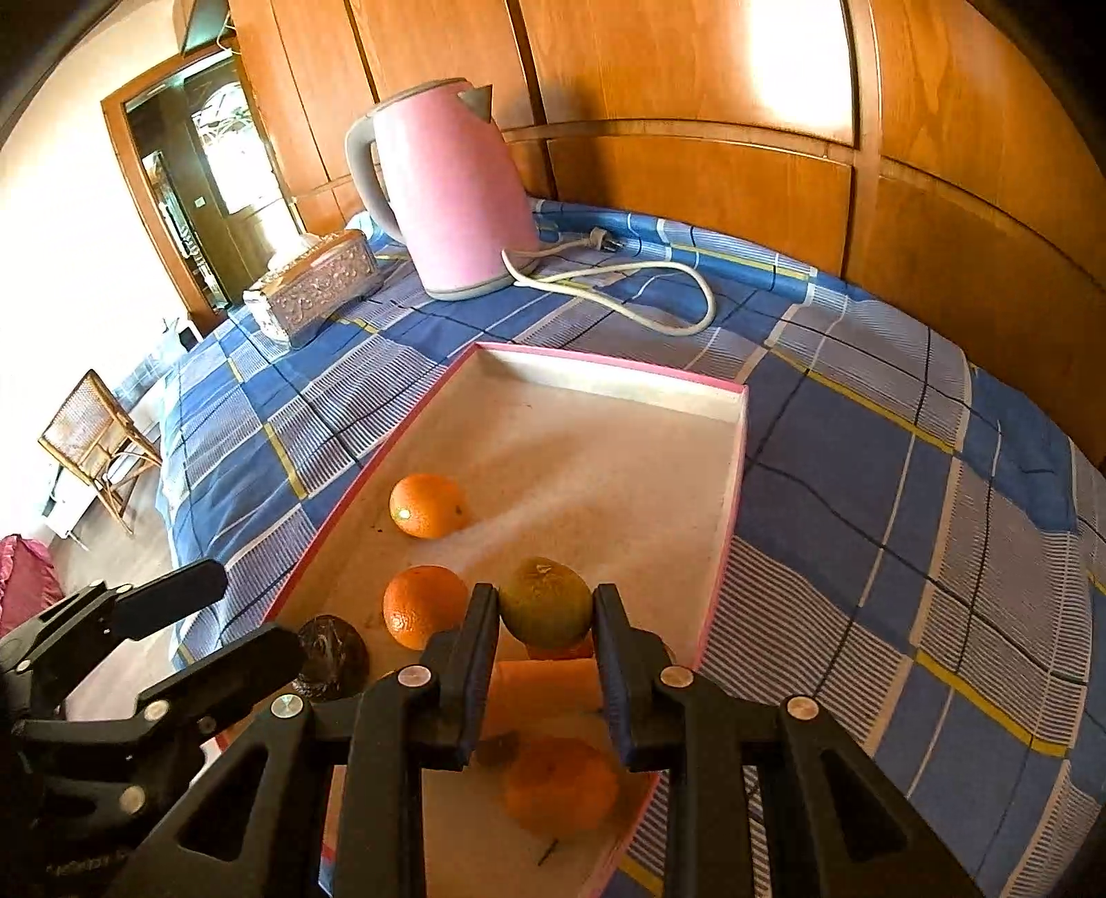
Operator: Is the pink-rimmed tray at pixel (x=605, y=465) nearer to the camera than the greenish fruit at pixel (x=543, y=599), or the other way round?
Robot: the greenish fruit
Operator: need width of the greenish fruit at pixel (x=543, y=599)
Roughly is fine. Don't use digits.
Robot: one inch
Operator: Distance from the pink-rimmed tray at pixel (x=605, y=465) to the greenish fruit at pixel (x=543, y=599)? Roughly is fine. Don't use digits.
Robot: five inches
